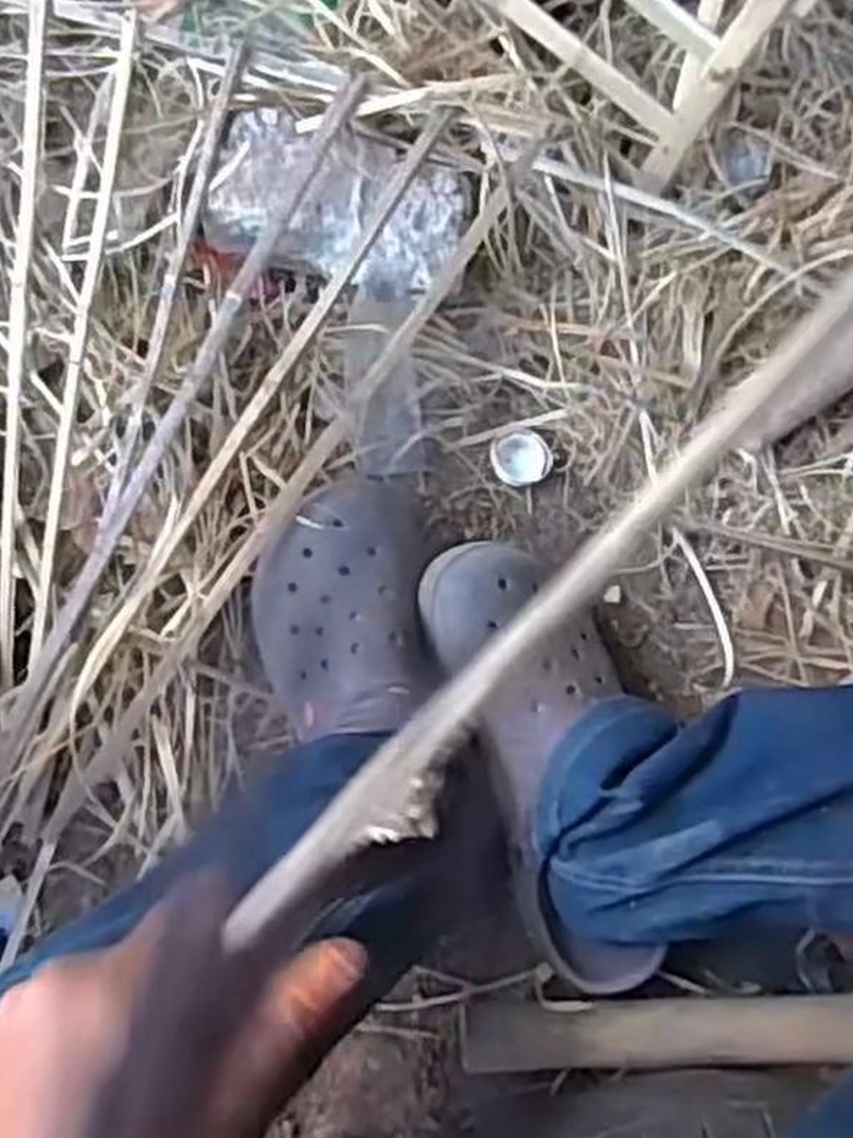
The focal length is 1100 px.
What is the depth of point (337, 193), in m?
0.66
